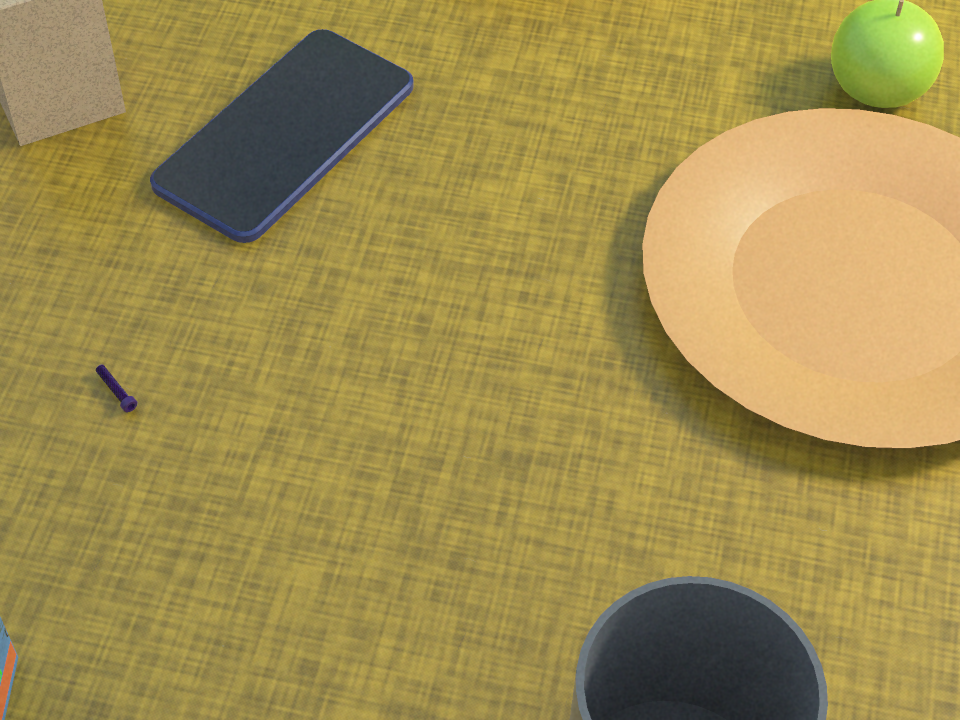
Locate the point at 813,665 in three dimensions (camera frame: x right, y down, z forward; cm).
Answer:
(12.2, 11.2, 62.4)

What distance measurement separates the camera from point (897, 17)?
35.72 inches

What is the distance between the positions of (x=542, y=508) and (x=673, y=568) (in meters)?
0.066

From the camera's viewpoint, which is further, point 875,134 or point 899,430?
point 875,134

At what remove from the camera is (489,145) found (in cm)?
92.3

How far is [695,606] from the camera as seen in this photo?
65.8cm

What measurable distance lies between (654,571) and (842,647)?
88 mm

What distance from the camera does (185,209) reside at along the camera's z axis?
34.93 inches

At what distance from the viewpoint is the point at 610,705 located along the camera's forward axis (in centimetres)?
71.1

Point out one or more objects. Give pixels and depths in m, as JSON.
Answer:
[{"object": "plate", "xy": [819, 273], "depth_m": 0.868}, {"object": "bolt", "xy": [117, 389], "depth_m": 0.816}]

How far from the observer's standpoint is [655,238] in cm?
86.4

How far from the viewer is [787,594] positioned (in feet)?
2.500

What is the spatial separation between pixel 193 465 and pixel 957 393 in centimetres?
36.4

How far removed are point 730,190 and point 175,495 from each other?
32.8 cm

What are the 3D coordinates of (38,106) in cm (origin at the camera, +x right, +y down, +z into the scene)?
(-23.3, -13.4, 90.2)

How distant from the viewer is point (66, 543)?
0.772 m

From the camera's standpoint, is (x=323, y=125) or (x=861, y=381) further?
(x=323, y=125)

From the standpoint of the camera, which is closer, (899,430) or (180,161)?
(899,430)
